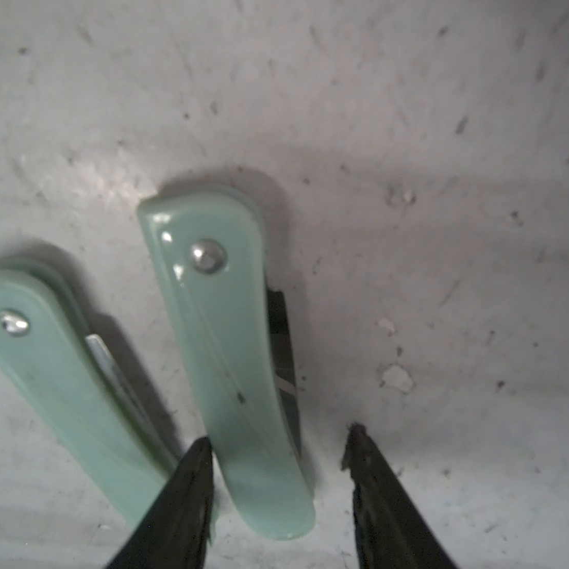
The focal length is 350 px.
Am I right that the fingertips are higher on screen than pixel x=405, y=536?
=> Yep.
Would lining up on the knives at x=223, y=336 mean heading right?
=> Nope.
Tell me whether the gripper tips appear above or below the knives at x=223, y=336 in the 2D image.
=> Below.
